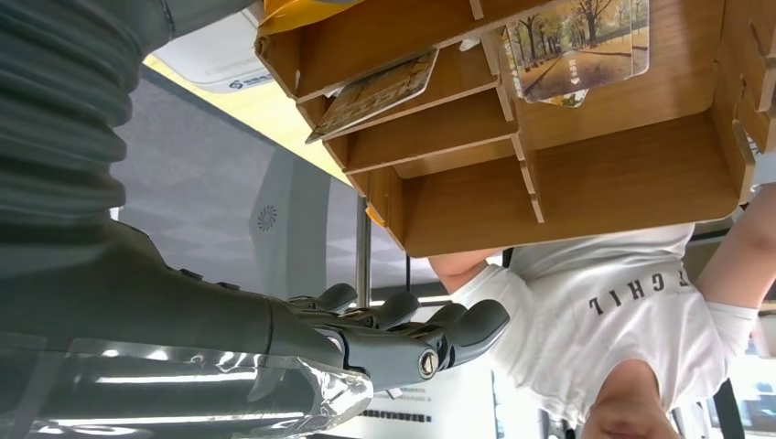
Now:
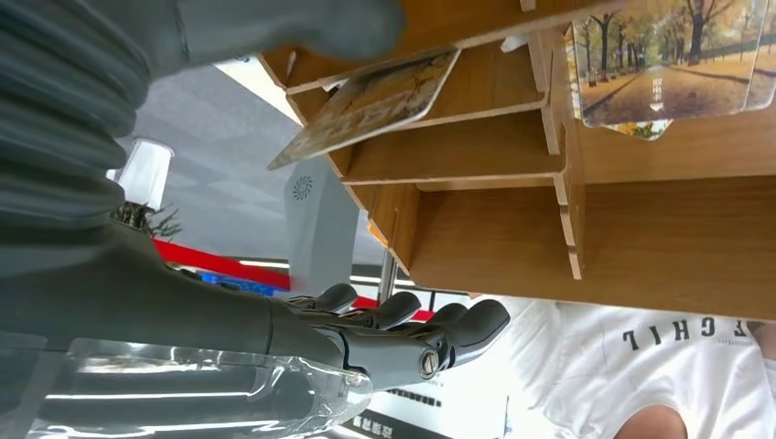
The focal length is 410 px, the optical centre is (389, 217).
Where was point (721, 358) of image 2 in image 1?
[673, 308]
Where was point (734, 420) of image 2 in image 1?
[692, 359]
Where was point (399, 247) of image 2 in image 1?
[393, 226]
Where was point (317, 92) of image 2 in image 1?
[320, 100]
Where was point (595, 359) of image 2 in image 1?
[569, 329]
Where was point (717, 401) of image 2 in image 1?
[676, 346]
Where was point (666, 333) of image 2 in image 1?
[624, 294]
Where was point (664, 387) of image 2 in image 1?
[631, 342]
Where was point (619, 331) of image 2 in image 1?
[585, 299]
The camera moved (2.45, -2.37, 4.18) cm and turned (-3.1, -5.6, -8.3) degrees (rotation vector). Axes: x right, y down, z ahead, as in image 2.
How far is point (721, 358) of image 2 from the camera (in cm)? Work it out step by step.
Match in image 1: (673, 308)
Lens distortion: small
With the camera's turn undone = (673, 308) rotated by (3.1, 5.6, 8.3) degrees = (716, 336)
Parallax in y = 336 - 358 = -22 px
Pixels from centre = 336 - 217 = 119 px
Depth = (focal length * move down - pixels from centre * move ahead) / parallax = (410 * (-2.37) - 119 * 4.18) / (-22) = (-971.7 - 497.42) / (-22) = -1469.12 / (-22) = 66.8 cm
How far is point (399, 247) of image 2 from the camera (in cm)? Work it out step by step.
Match in image 1: (393, 226)
Lens distortion: small
With the camera's turn undone = (393, 226) rotated by (3.1, 5.6, 8.3) degrees = (433, 207)
Parallax in y = 207 - 247 = -40 px
Pixels from centre = 207 - 217 = -10 px
Depth = (focal length * move down - pixels from centre * move ahead) / parallax = (410 * (-2.37) - (-10) * 4.18) / (-40) = (-971.7 - (-41.8)) / (-40) = -929.9 / (-40) = 23.2 cm
